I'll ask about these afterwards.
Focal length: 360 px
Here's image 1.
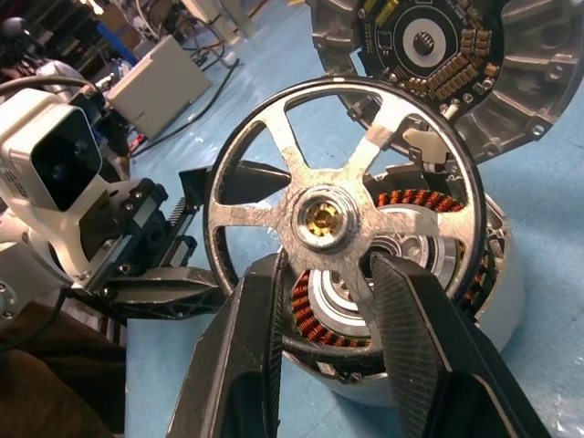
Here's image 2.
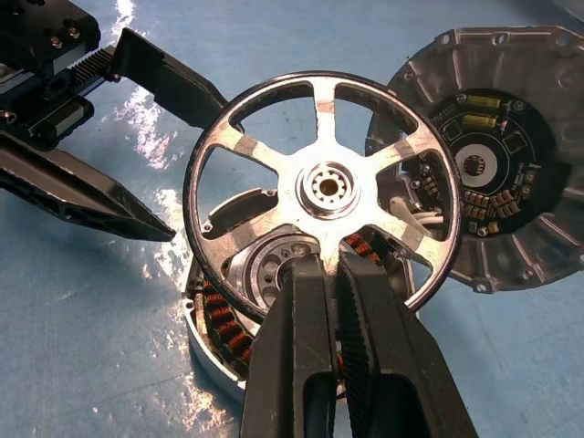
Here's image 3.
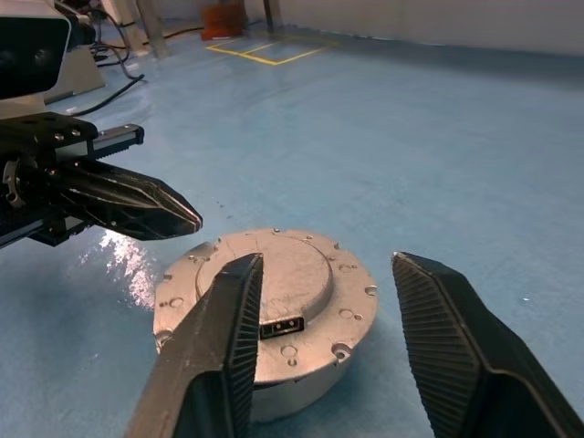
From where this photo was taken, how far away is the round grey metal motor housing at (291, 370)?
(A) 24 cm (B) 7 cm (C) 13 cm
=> C
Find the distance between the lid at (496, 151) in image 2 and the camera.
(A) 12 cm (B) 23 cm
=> A
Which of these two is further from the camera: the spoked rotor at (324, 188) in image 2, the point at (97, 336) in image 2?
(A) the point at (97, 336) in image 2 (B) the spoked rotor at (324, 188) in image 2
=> A
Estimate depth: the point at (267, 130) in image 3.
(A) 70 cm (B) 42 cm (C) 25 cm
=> B
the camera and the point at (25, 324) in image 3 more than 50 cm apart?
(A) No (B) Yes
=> A
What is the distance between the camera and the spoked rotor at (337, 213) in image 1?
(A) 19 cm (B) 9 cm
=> B
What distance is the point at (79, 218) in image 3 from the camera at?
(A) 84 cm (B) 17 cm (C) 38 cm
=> B
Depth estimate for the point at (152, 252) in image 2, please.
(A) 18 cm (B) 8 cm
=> A
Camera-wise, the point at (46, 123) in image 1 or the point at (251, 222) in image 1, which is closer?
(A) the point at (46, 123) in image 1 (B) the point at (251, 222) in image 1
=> B
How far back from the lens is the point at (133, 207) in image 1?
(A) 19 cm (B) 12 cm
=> A
